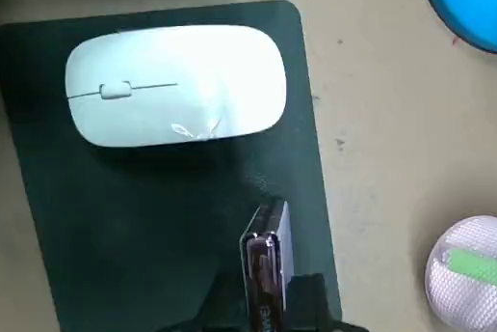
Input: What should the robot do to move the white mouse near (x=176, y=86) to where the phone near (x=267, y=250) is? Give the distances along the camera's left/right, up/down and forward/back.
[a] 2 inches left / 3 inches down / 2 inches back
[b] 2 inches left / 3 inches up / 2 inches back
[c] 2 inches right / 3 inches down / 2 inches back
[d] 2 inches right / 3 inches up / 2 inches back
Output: [c] 2 inches right / 3 inches down / 2 inches back
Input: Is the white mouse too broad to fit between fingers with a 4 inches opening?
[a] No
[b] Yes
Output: [a] No
